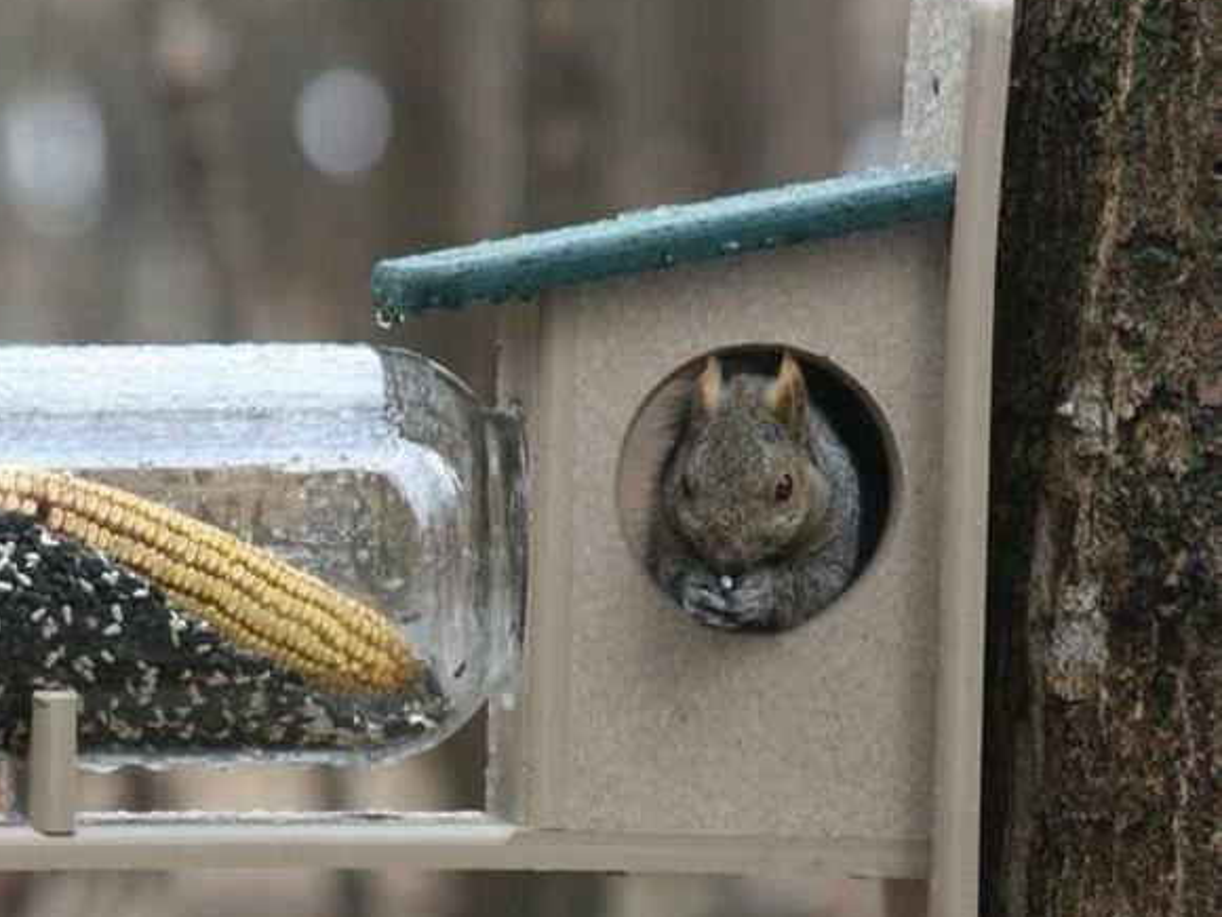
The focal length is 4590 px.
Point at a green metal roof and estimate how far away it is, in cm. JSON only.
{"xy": [660, 241], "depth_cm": 170.3}
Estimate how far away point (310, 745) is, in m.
1.73
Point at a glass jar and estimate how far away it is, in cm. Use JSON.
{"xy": [188, 553], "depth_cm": 170.1}
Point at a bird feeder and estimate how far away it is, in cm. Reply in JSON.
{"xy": [460, 584], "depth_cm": 174.7}
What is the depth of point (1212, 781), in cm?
167.9
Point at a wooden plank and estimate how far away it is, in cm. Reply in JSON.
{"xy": [243, 844], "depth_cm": 167.7}
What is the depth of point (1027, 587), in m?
1.74
